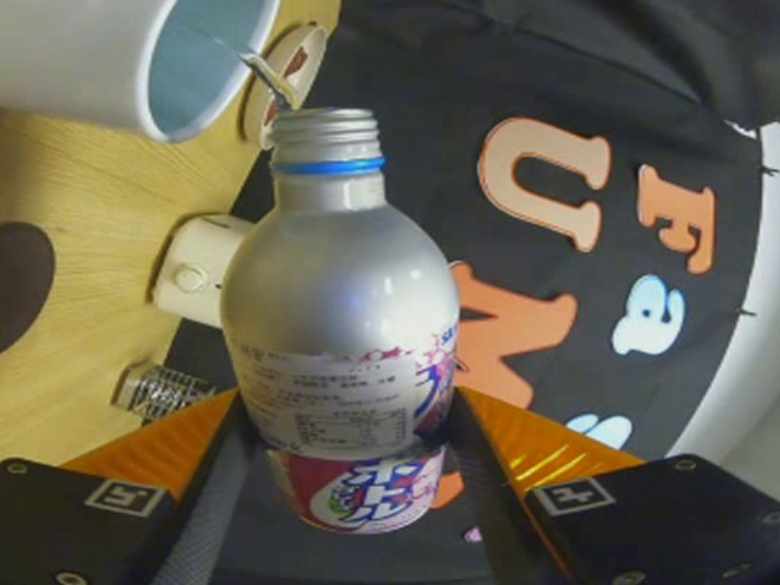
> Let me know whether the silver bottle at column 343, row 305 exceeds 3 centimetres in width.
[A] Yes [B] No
A
